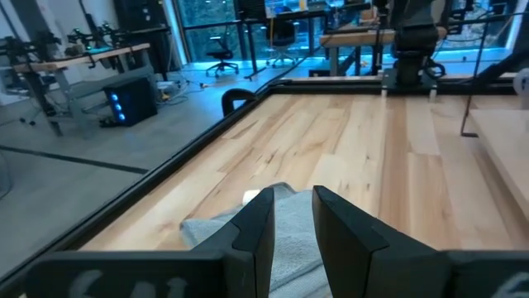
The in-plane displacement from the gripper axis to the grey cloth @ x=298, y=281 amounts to 0.7 inches to the right and 5.1 inches down.
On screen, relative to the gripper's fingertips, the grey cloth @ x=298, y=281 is lower.
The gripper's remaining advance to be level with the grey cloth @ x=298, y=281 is 3.3 inches.
